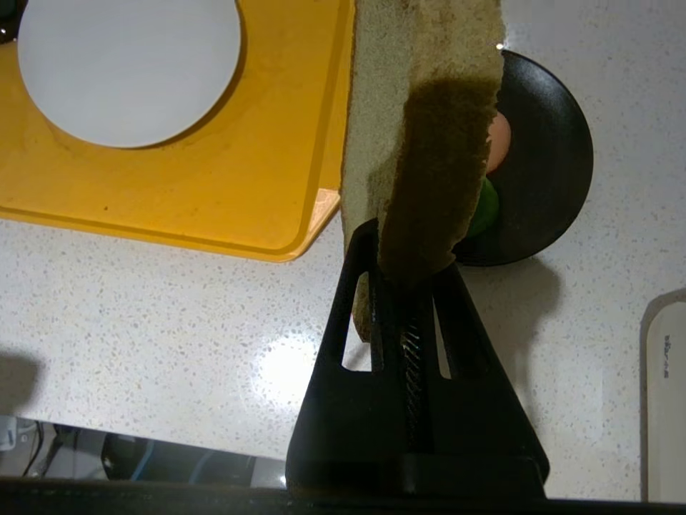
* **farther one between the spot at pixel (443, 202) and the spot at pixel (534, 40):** The spot at pixel (534, 40).
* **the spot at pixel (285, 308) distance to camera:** 41.7 centimetres.
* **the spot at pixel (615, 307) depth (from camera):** 41.0 centimetres.
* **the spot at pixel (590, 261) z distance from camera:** 41.5 centimetres.
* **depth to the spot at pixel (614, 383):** 40.3 centimetres.
